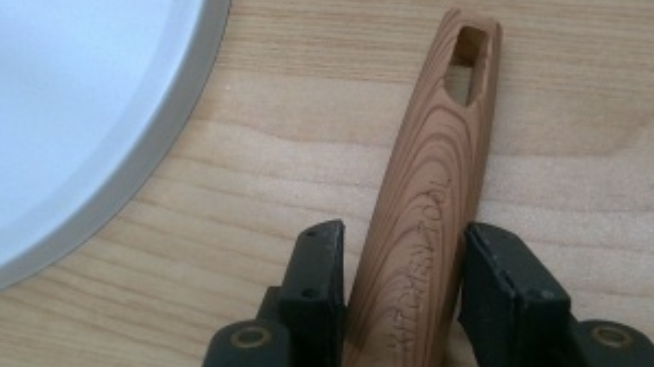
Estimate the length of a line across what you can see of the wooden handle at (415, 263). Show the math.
Real size ~ 1.9 cm
Edge pixels: (364, 250), (458, 274)
Apparent size = sqrt((458 - 364)**2 + (274 - 250)**2) = 97 px
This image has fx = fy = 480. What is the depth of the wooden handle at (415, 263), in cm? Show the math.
Depth = focal length * real size / apparent size = 480 * 1.9 / 97 = 9.4 cm
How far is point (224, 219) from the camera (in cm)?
13.6
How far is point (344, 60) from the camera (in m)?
0.137
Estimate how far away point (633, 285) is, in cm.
11.2
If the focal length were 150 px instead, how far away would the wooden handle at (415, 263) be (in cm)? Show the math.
Depth = focal length * real size / apparent size = 150 * 1.9 / 97 = 2.9 cm
